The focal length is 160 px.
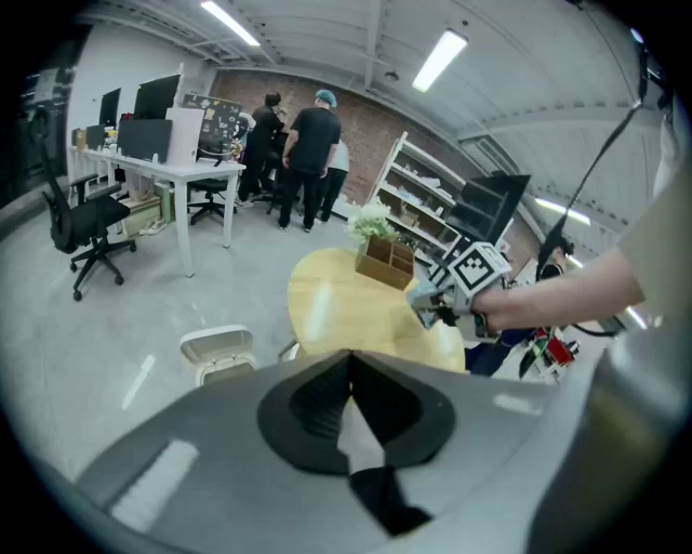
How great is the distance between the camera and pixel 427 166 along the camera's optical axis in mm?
2812

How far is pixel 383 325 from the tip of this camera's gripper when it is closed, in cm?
31.8

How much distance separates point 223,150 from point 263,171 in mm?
1437

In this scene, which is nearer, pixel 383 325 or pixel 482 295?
pixel 482 295

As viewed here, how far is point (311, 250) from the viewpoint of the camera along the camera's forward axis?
1962 mm

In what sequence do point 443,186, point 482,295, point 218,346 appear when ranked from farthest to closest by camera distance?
point 443,186
point 218,346
point 482,295

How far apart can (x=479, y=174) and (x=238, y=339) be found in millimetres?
4870

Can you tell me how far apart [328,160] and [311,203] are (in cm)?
60.4

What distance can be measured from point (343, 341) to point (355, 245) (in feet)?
7.93

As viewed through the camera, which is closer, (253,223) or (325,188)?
(253,223)

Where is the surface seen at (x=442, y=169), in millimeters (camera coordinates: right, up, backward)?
(1746, 1823, -2458)

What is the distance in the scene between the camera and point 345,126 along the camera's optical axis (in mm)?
2610

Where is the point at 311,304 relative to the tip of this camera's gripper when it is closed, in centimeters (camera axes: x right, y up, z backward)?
(-8.9, -2.9, -25.6)

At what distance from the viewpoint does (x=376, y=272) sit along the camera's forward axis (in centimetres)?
54.4

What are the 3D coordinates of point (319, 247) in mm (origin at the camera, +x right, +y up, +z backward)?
(-361, 285, -2096)

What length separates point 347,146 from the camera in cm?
282.0

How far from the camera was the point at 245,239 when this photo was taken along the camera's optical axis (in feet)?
5.14

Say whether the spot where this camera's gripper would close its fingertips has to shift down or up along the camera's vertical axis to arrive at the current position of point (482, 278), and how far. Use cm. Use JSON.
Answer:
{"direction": "up", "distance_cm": 3.9}

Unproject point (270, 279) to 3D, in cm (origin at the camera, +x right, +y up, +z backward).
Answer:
(-64.5, -9.1, -130.3)

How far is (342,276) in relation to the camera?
0.50 meters

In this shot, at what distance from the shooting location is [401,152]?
2756 millimetres

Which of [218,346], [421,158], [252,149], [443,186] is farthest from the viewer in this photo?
[443,186]

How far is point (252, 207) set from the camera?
2.21 metres

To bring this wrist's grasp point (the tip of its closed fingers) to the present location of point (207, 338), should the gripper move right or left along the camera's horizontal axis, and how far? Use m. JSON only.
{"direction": "left", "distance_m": 0.315}

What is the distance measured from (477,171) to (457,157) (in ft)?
2.06

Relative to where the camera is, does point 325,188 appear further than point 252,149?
Yes

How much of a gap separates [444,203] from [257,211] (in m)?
3.58
